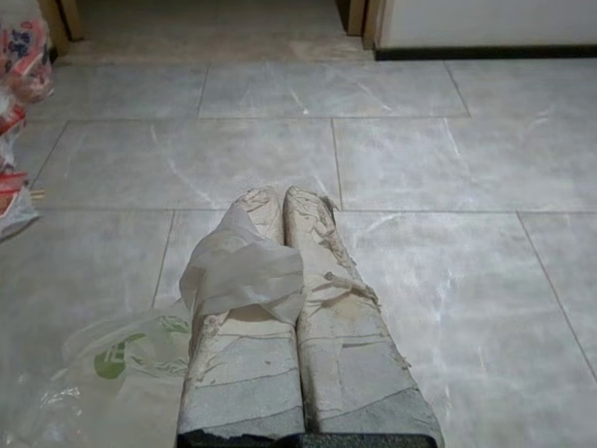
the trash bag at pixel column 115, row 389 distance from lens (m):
0.83
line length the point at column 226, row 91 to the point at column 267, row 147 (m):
0.35
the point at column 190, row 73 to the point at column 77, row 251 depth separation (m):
0.61
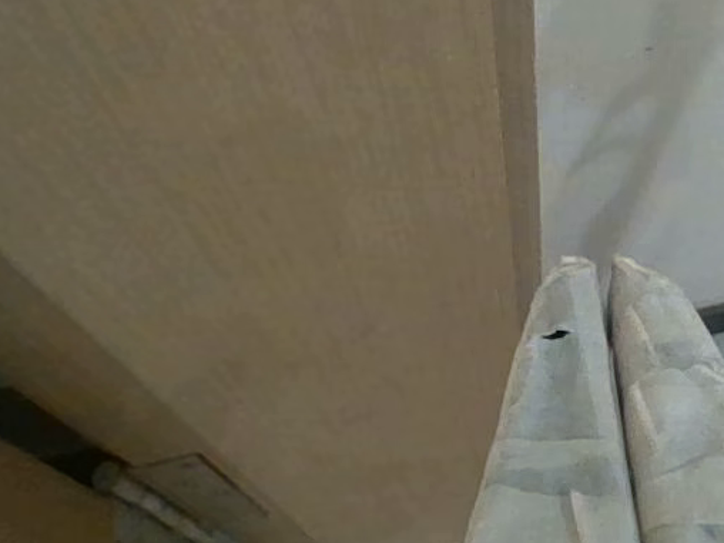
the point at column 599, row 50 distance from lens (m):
0.53
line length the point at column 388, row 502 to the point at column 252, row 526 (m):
0.10
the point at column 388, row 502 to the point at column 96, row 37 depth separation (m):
0.41
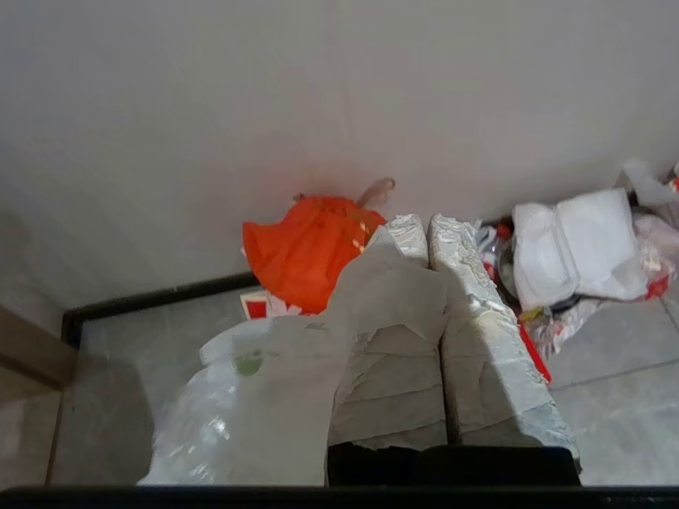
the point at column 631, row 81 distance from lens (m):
0.70
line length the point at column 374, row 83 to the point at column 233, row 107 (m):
0.20
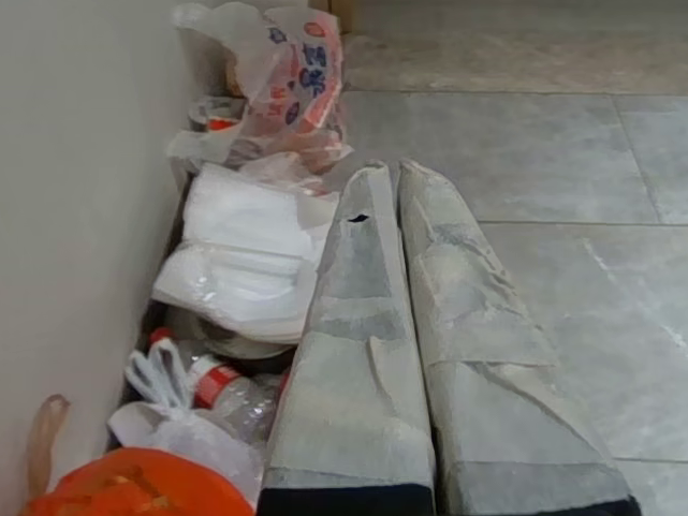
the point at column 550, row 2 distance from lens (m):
1.64
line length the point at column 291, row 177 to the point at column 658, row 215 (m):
0.60
